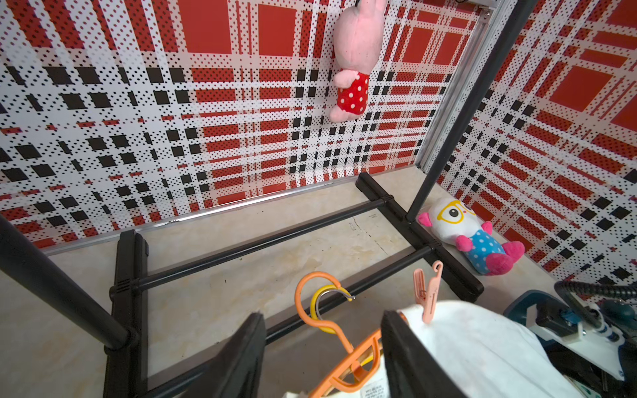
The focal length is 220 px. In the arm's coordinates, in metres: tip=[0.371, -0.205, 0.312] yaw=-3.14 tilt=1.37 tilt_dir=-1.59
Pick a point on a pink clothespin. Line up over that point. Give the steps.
Pink clothespin: pixel (423, 300)
Where the gripper would land: below the picture
Offset right in the picture ≈ 0.138 m
Offset up in the picture ≈ 0.091 m
Picture right, in the arm's axes = (cos(yaw), sin(yaw)) = (cos(-3.14), sin(-3.14)) = (-1.000, -0.002)
Picture up, in the arm's axes = (-sin(yaw), cos(yaw)) = (0.002, -1.000)
Move = offset right × picture right + offset up × picture up = 0.138 × (-1.000, -0.002) + 0.091 × (0.002, -1.000) = (-0.138, -0.091) m
New position = tip + move = (0.371, -0.205) + (-0.138, -0.091) = (0.233, -0.296) m
Length of the move = √((-0.138)² + (-0.091)²) = 0.165 m
Lined up to begin with (within 0.02 m)? 0.165 ≥ 0.02, so no
